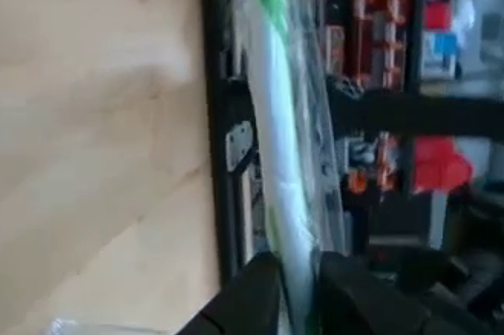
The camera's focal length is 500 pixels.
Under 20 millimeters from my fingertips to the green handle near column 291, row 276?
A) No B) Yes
B
